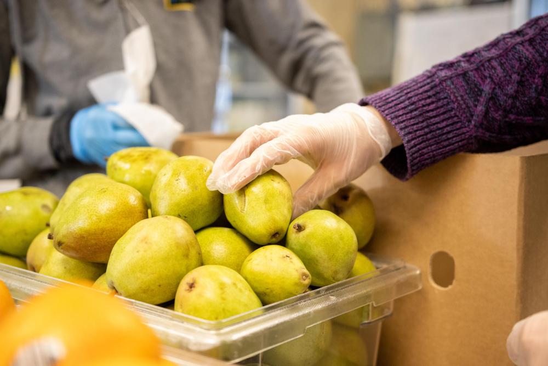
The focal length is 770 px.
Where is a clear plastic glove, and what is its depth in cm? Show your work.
Pixel: (310, 146)
Edge pixels: (211, 172), (389, 136)
Size in the image = √((389 - 211)² + (172 - 136)²) = 182 px
True size ≈ 17.9 cm
Distance = focal length · true size / size in the image = 770 · 17.9 / 182 = 75.7 cm
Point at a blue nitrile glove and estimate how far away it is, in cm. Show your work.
Pixel: (101, 134)
Edge pixels: (70, 134), (146, 140)
Size in the image = √((146 - 70)² + (140 - 134)²) = 76 px
True size ≈ 10.3 cm
Distance = focal length · true size / size in the image = 770 · 10.3 / 76 = 104.4 cm
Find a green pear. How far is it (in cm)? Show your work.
Pixel: (153, 259)
Edge pixels: (115, 289), (192, 229)
Size in the image = √((192 - 115)² + (289 - 229)²) = 98 px
True size ≈ 8.0 cm
Distance = focal length · true size / size in the image = 770 · 8.0 / 98 = 62.9 cm
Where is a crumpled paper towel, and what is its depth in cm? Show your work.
Pixel: (137, 91)
Edge pixels: (124, 39), (155, 146)
Size in the image = √((155 - 124)² + (146 - 39)²) = 111 px
True size ≈ 15.9 cm
Distance = focal length · true size / size in the image = 770 · 15.9 / 111 = 110.3 cm
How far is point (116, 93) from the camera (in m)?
1.115
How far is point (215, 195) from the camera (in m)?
0.701
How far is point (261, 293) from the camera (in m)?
0.642
